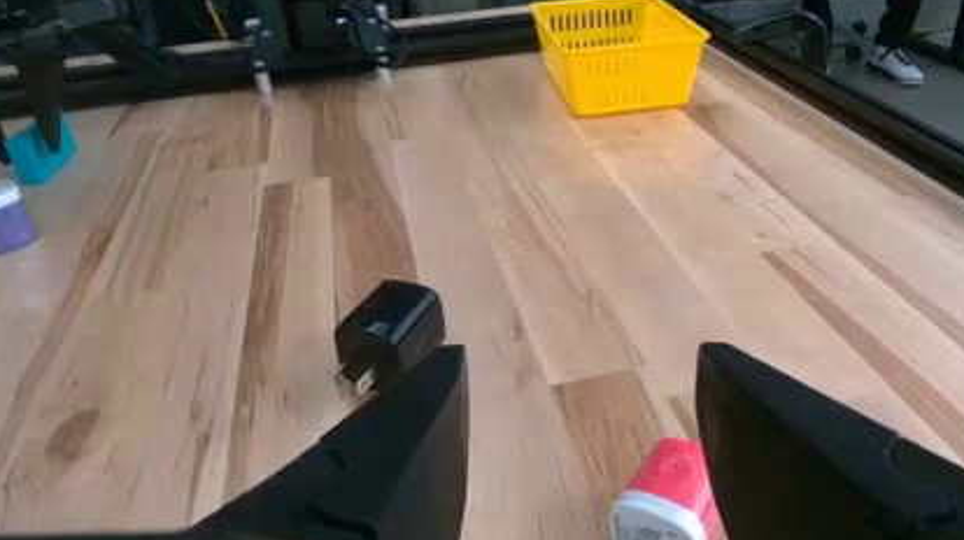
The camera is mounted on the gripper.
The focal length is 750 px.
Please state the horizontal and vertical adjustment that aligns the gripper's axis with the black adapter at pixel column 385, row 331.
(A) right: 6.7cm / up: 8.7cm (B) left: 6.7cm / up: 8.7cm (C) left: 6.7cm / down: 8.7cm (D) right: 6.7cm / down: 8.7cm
C
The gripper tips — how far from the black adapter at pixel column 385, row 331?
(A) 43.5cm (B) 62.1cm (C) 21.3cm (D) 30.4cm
C
